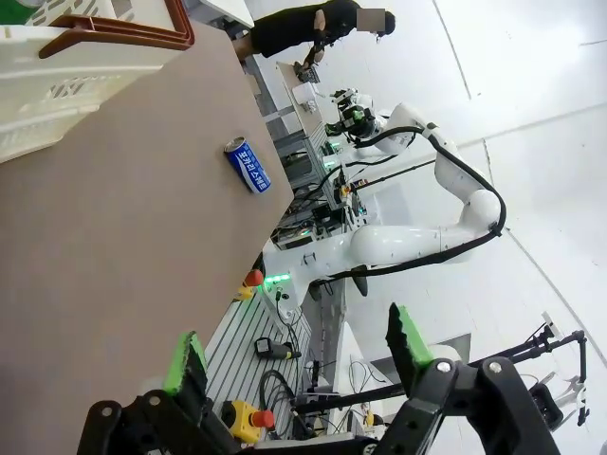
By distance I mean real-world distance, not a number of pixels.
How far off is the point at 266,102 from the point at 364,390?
154.01 inches

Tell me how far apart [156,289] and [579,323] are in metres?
3.757

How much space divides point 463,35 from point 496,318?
341.3 cm

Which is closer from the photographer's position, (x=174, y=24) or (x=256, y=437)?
(x=174, y=24)

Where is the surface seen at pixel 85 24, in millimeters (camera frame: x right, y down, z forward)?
(-116, -112, 132)

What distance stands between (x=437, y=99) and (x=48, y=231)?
4.479 m

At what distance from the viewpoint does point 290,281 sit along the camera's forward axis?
1018 millimetres

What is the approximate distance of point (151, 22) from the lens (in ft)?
0.782

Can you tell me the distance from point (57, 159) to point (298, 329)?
0.998 meters

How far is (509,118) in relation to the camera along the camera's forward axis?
3.810 metres

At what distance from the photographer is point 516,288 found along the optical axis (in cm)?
338.1

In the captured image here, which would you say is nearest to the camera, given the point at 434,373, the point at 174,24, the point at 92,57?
the point at 434,373

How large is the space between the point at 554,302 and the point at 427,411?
13.031 ft

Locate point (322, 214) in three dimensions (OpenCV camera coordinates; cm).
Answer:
(17.5, -16.2, 303.8)

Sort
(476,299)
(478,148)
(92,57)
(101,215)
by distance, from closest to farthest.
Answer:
(92,57)
(101,215)
(476,299)
(478,148)

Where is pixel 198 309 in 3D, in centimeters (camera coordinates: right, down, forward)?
(-15.7, 11.5, 49.1)

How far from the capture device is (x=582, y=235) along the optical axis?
3403 mm

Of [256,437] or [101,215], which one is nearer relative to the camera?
[101,215]

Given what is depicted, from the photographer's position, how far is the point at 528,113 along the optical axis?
3722 mm

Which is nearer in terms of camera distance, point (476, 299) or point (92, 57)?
point (92, 57)

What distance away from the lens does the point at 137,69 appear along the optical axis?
0.236 meters

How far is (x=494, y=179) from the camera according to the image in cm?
420.8

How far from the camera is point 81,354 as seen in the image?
279 millimetres
